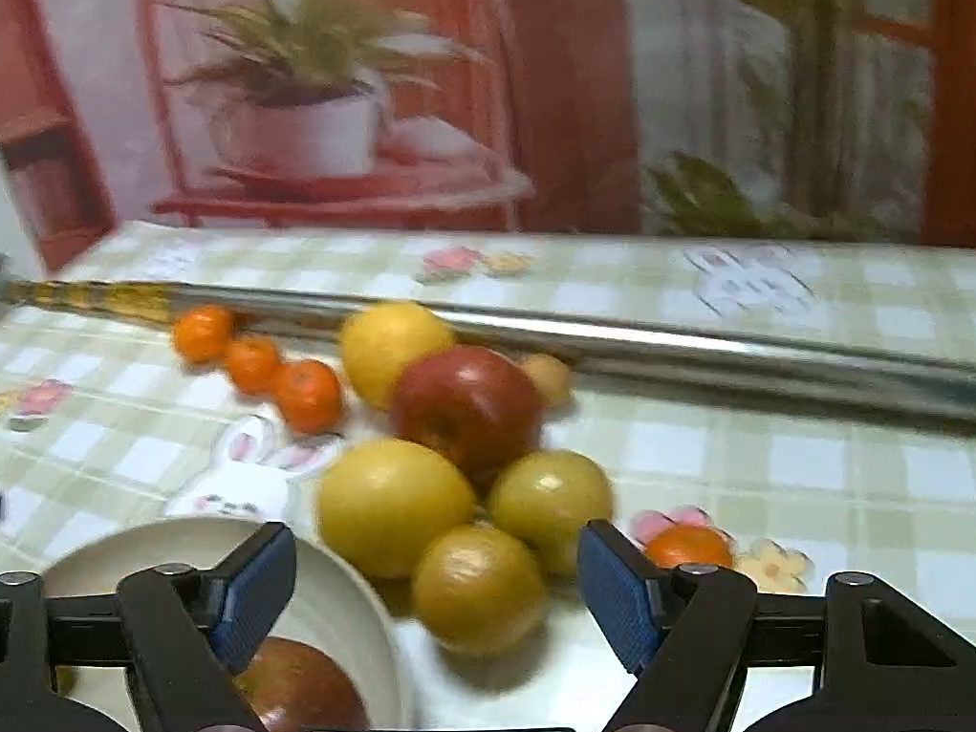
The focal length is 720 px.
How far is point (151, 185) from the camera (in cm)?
80.6
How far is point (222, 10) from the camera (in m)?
0.641
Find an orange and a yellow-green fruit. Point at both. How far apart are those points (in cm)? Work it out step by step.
Orange: pixel (307, 391), depth ≈ 34.9 cm
Yellow-green fruit: pixel (386, 499), depth ≈ 25.6 cm
Difference across the image ≈ 5.8 cm
Depth difference = 34.9 - 25.6 = 9.3 cm
Distance = √(difference across the image² + depth difference²) = √(5.8² + 9.3²) = 11.0 cm
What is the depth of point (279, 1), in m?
0.622
